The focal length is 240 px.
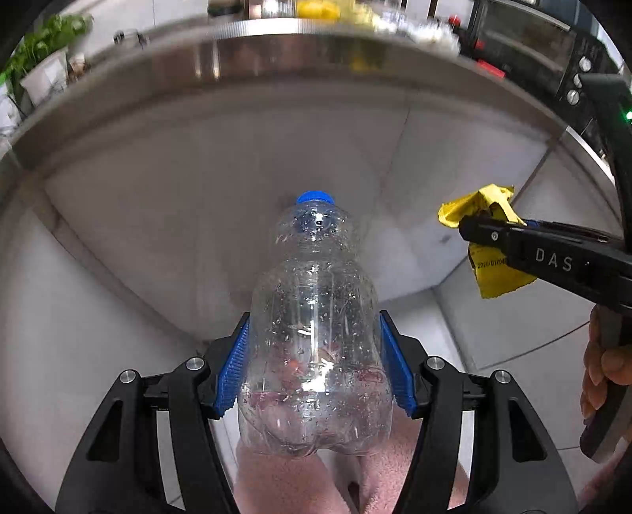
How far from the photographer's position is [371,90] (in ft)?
0.600

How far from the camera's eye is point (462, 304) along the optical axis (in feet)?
2.401

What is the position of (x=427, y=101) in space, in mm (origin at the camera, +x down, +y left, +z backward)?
(-165, -119, -202)

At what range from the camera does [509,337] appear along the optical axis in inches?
20.71

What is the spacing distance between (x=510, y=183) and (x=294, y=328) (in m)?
0.558

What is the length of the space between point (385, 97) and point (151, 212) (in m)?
0.277

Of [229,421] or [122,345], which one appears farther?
[229,421]

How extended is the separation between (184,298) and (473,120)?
0.549m

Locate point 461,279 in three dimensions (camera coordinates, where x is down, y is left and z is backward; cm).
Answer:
(8.4, -49.6, -72.2)

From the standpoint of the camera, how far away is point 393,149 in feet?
0.846

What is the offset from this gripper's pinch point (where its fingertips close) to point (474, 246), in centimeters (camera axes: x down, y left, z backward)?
(-4.1, -11.6, -1.9)

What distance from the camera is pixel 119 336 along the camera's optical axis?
0.938 ft

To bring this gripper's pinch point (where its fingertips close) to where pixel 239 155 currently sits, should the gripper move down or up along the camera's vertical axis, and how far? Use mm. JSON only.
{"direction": "up", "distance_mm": 130}

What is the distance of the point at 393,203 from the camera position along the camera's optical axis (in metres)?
0.348

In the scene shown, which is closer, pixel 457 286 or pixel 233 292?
pixel 233 292

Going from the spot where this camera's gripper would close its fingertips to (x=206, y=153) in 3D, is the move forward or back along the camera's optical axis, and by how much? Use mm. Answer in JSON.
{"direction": "forward", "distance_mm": 66}

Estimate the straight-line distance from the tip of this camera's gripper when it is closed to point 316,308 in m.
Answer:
0.040

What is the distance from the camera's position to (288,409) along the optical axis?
0.067 m

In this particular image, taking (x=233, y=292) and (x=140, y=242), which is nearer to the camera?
(x=140, y=242)

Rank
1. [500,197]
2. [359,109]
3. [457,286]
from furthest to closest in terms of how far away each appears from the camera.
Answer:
[457,286] → [359,109] → [500,197]

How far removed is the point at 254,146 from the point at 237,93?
6.0 cm

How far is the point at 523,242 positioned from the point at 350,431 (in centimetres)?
12.1

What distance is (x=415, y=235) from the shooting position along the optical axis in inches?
17.76

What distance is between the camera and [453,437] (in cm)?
4.2

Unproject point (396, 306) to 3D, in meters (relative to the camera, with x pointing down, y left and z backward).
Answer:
(0.194, -0.303, -0.870)

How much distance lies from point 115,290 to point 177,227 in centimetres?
18.9

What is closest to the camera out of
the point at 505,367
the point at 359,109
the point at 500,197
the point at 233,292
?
the point at 500,197
